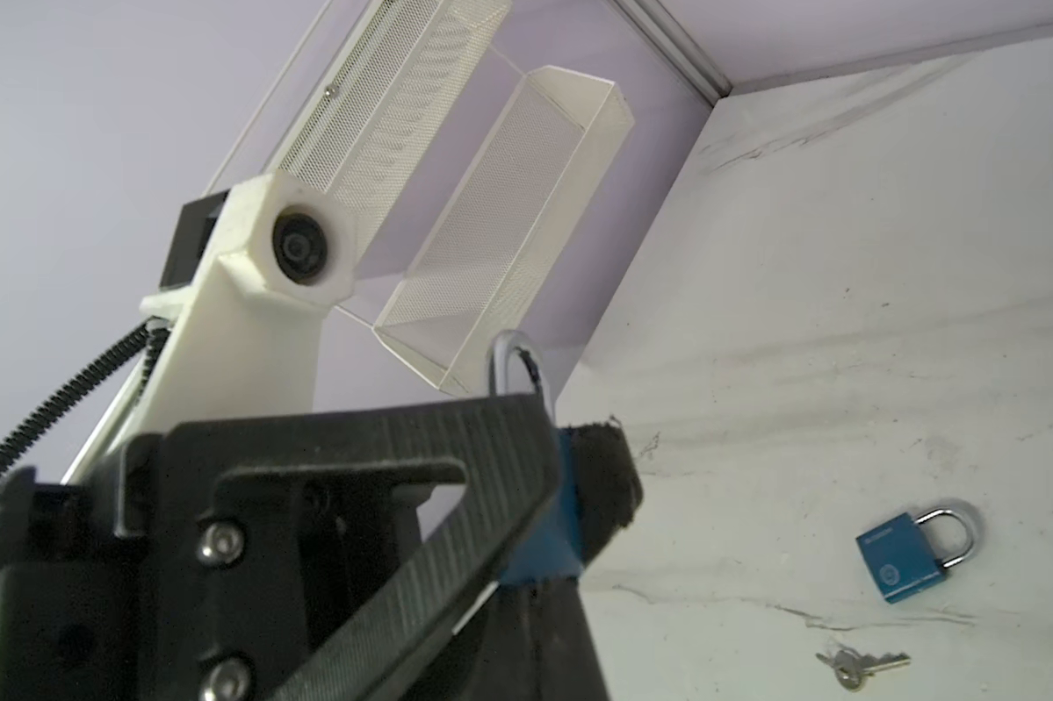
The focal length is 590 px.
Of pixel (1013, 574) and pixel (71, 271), pixel (71, 271) is higher.
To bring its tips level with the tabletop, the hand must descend 0.332 metres.
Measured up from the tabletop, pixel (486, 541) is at 0.346 metres.
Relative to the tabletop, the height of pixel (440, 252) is 0.210 metres.
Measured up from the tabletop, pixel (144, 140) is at 0.498 metres.
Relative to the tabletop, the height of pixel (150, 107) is 0.508 metres.
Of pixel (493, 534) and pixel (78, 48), pixel (78, 48) is higher.
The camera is 0.396 metres above the tabletop.
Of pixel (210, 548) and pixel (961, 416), pixel (961, 416) is lower.
